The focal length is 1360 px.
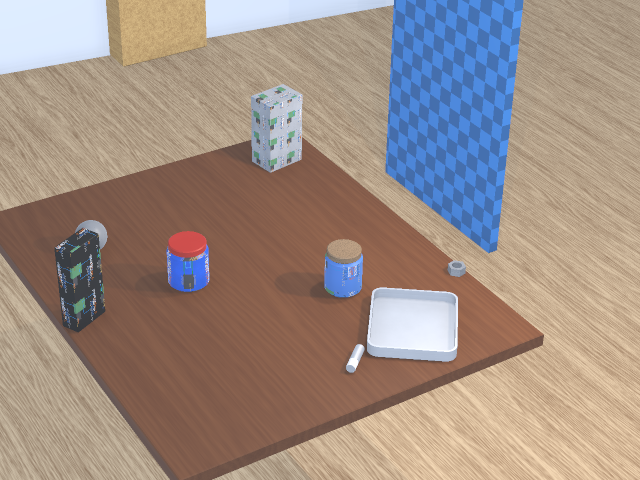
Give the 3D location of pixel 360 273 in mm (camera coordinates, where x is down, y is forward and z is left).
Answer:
(66, 2693, -80)

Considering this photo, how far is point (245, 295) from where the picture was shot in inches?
106.68

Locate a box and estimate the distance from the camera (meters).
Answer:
[276, 127], 3.056 meters

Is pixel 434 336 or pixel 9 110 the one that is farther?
pixel 9 110

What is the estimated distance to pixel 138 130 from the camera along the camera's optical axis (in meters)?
4.64

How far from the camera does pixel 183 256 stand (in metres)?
2.67

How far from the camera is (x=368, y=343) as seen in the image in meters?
2.55

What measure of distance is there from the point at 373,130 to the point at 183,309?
6.933 feet

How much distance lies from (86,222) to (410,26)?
158.4 centimetres

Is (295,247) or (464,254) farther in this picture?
(464,254)

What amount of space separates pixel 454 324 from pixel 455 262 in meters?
0.19

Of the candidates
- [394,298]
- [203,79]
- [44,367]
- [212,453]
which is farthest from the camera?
[203,79]

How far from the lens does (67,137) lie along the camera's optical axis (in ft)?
15.06

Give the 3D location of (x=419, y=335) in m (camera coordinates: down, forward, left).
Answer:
(0.183, 2.606, -0.191)

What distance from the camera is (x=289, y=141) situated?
10.186 feet

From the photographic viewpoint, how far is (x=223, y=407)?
95.51 inches

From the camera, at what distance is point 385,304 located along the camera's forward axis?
2.69 metres

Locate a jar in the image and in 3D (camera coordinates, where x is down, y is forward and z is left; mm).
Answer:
(343, 268), at (56, 2663, -46)

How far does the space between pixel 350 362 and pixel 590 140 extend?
2363 millimetres
